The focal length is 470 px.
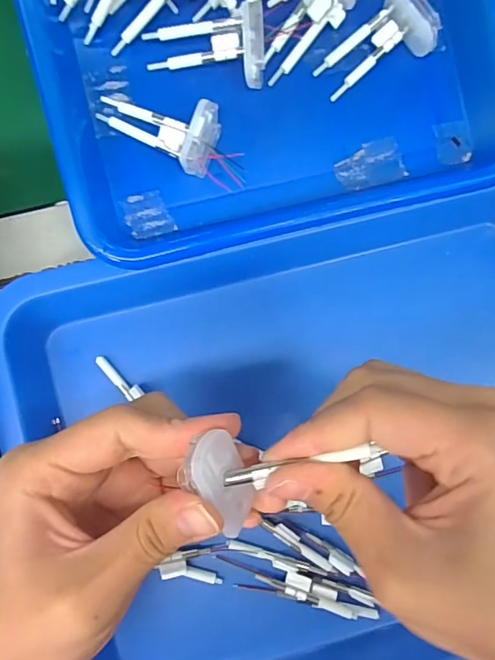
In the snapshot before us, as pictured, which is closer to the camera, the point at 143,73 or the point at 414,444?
the point at 414,444

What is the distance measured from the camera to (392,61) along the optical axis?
280 mm

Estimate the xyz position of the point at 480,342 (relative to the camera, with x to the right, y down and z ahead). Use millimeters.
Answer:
(145, 8, 286)

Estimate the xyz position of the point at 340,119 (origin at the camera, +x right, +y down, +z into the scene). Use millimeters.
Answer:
(54, -122, 281)

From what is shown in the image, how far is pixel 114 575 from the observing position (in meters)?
0.140

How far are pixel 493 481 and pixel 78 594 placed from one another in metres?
0.123

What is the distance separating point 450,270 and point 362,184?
0.076 meters

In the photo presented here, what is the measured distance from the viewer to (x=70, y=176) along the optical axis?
0.249m

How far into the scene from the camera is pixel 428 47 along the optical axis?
0.892ft

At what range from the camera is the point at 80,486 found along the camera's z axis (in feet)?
0.522

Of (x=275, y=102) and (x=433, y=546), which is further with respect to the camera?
(x=275, y=102)

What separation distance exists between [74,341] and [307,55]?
0.212 m

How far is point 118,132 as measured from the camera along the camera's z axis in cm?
27.3

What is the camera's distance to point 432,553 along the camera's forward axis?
13.0cm

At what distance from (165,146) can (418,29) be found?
0.508ft

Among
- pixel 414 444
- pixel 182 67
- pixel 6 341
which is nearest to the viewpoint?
pixel 414 444

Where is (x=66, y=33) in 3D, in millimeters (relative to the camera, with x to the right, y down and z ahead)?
(-98, -161, 272)

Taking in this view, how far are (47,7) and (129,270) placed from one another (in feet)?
0.472

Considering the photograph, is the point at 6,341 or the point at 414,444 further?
the point at 6,341

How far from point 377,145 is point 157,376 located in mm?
188

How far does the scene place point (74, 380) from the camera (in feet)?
0.891

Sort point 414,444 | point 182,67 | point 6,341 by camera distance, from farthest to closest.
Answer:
point 182,67 → point 6,341 → point 414,444

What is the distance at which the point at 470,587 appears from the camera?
4.83 inches
